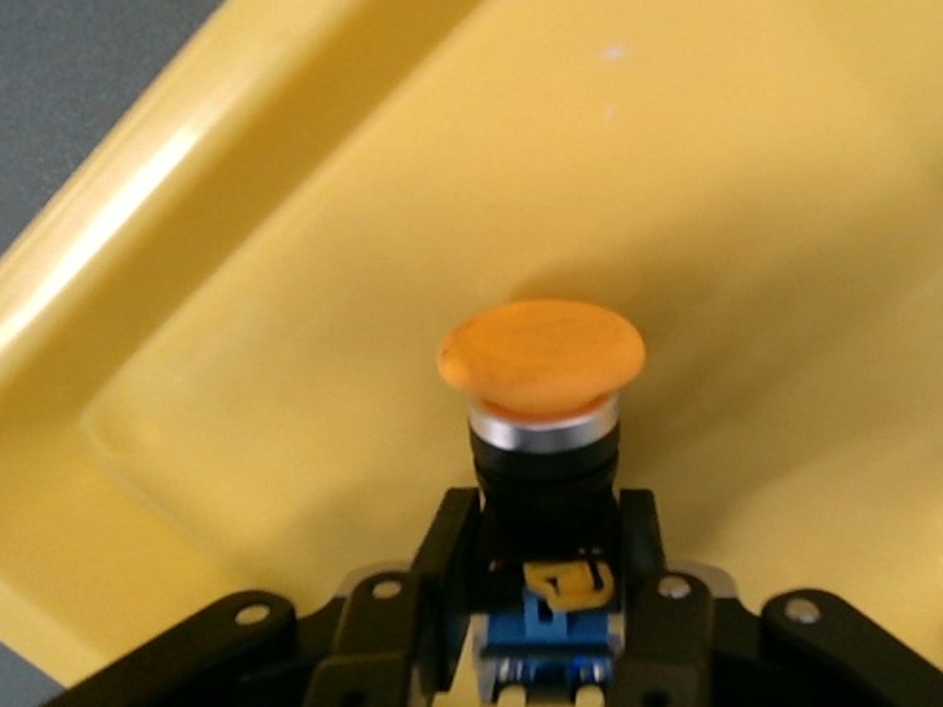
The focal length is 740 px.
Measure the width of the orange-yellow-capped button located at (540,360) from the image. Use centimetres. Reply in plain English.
The physical width of the orange-yellow-capped button located at (540,360) comes out to 3.7 centimetres.
